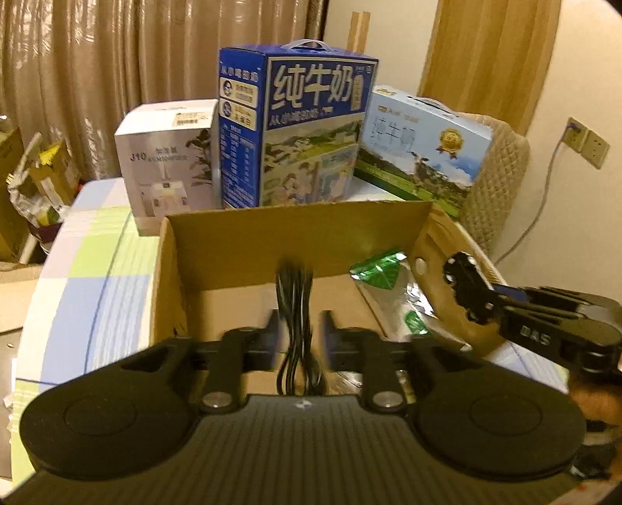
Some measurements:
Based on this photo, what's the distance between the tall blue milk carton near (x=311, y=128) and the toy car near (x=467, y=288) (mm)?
276

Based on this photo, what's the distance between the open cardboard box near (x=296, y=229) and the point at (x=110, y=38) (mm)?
1362

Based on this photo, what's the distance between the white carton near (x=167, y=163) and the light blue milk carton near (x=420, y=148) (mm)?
446

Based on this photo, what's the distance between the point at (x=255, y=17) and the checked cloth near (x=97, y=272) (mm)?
1202

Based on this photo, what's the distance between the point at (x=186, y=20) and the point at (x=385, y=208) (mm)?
1245

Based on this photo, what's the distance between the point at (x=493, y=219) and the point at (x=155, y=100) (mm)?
1476

